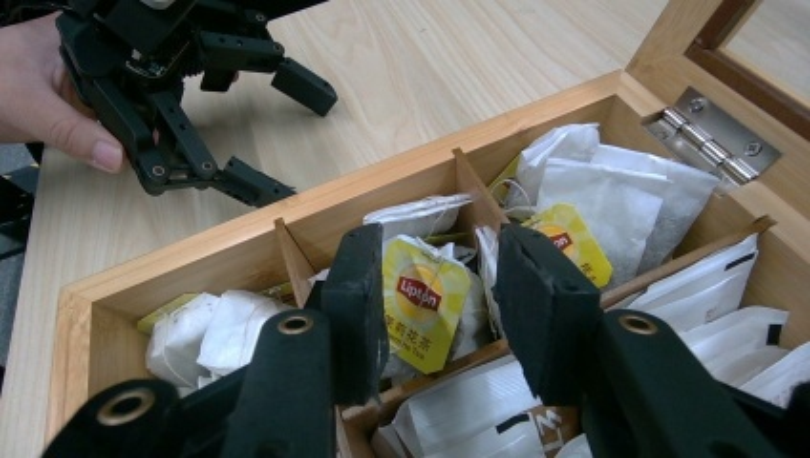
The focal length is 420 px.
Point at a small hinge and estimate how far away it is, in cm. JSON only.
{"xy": [702, 134], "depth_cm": 14.5}
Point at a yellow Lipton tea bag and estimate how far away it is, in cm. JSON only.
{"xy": [426, 279], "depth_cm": 11.2}
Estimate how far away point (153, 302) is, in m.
0.152
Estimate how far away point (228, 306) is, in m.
0.148
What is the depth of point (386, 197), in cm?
15.5
